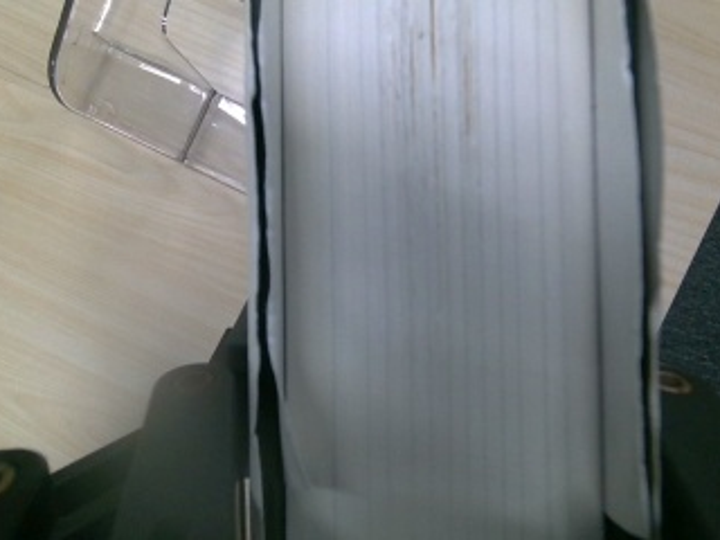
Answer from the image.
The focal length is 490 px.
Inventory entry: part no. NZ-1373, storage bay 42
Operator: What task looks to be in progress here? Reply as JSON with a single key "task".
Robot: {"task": "gripping or handling a thick book"}
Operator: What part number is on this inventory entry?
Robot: The part number is NZ-1373.
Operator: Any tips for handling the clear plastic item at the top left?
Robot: Grip gently, it may crack or scratch.
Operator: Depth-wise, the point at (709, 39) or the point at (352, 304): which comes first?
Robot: the point at (352, 304)
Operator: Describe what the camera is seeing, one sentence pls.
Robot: A thick book seen from its page edges fills the middle of the view, with dark gripper parts on both sides and a clear plastic container on a light wood-grain surface behind it.
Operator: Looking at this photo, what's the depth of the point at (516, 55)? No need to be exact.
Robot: 6 cm
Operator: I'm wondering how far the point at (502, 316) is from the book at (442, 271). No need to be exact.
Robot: 1 cm
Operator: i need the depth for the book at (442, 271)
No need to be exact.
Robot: 6 cm
